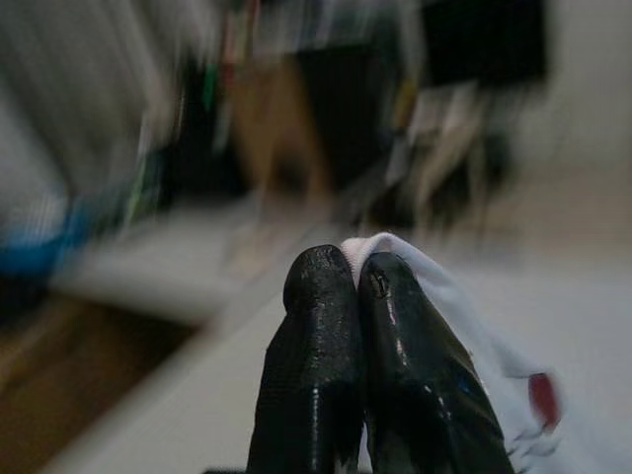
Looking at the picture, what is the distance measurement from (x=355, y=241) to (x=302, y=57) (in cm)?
74.0

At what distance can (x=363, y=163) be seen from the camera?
2.866 ft

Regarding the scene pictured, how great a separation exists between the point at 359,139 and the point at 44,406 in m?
0.934

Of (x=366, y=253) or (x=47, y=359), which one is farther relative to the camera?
(x=47, y=359)

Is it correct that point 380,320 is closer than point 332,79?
Yes

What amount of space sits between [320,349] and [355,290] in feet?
0.072

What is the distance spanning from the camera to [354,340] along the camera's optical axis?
66mm

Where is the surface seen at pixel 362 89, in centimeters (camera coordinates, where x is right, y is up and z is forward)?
(8.9, 32.1, 85.2)

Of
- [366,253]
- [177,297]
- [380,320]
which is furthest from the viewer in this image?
[177,297]

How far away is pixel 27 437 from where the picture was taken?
891 mm

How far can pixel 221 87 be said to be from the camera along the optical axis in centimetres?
90.8

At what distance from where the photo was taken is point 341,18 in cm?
87.4

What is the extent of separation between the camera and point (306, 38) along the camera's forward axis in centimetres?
81.1

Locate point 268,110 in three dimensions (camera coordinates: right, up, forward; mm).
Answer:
(-110, 271, 836)

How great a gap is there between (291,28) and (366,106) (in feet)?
0.764

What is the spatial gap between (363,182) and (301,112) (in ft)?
0.666

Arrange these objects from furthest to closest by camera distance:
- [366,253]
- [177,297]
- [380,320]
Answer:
[177,297] > [366,253] > [380,320]

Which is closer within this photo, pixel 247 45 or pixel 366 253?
pixel 366 253

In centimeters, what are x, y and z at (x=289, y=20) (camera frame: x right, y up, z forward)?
(-6.8, 48.0, 87.1)

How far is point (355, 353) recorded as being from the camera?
0.064 metres

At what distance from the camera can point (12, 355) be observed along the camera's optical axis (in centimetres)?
99.3

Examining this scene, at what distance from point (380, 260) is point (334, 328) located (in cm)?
2.4

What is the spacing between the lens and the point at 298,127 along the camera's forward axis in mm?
811
